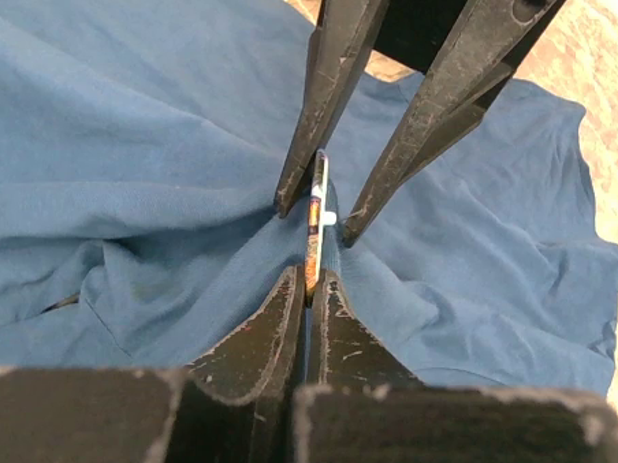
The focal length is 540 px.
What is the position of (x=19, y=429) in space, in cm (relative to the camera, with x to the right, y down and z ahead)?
(-1.7, 1.2, 3.3)

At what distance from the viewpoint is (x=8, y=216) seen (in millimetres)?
265

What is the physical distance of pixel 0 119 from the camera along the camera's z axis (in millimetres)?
304

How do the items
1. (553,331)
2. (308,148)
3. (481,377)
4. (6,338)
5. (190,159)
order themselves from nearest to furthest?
(308,148) → (6,338) → (481,377) → (190,159) → (553,331)

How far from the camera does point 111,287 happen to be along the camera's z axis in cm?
27.0

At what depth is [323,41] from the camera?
0.140 m

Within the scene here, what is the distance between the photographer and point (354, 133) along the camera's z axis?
1.282ft

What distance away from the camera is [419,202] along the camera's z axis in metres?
0.371

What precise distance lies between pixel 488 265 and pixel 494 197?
0.212ft

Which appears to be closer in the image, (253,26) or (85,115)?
(85,115)

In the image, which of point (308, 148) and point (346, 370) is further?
point (308, 148)

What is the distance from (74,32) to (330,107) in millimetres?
290

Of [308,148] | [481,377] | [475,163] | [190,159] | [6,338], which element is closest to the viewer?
[308,148]

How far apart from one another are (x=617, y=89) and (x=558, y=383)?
377 mm

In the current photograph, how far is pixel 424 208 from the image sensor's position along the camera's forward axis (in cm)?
36.9

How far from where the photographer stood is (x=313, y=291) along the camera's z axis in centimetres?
12.8

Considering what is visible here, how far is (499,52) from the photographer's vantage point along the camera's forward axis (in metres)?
0.131

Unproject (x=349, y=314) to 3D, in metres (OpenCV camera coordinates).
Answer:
(0.008, 0.017, 0.109)

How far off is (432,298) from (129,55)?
0.258 metres

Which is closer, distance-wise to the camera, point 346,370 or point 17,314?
point 346,370

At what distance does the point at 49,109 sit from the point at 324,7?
0.217 metres

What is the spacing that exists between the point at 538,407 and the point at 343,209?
0.320 meters

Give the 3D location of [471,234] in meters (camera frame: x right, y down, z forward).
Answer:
(0.111, 0.002, 0.362)
